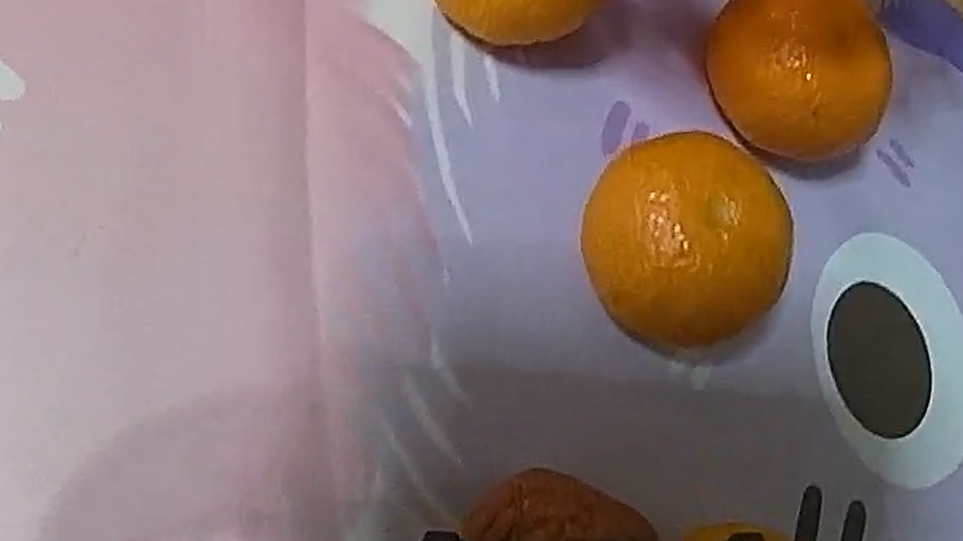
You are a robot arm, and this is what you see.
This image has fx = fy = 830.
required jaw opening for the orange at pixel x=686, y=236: 3.8 cm
